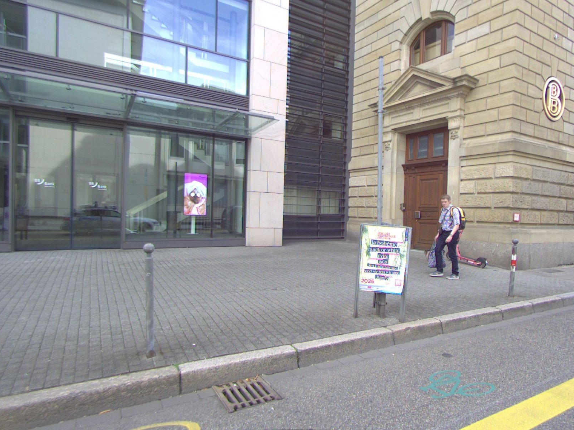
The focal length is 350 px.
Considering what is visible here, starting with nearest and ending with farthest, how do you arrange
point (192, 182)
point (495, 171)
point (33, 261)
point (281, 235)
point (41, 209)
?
point (33, 261) < point (495, 171) < point (281, 235) < point (41, 209) < point (192, 182)

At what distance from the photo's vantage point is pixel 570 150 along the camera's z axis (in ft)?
35.1

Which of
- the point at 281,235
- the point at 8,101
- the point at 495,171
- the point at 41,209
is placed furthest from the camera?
the point at 41,209

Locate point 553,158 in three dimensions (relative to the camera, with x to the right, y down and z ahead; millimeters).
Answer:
(7886, -1602, 10229)

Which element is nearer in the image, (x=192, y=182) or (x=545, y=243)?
(x=545, y=243)

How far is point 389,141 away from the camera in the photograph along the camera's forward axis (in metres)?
12.4

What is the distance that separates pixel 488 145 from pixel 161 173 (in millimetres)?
25138

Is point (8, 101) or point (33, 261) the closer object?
point (33, 261)

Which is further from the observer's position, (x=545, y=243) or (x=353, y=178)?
(x=353, y=178)

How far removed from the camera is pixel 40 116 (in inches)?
355

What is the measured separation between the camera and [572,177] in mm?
10827

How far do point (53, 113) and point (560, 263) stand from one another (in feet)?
47.3

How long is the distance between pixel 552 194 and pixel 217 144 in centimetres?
2593

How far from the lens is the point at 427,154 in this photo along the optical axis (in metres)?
11.8

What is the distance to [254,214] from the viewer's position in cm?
1138

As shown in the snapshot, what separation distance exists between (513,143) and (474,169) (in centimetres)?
115

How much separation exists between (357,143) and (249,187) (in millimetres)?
5120

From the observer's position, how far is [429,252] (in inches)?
317

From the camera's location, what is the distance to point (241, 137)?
1143 centimetres

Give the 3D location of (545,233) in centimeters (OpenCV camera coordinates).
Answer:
(748, 52, 1000)

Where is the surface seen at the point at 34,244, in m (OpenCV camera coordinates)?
(-7.06, 0.80, 10.10)

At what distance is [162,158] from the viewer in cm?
2908

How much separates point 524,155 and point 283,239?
7.80 metres
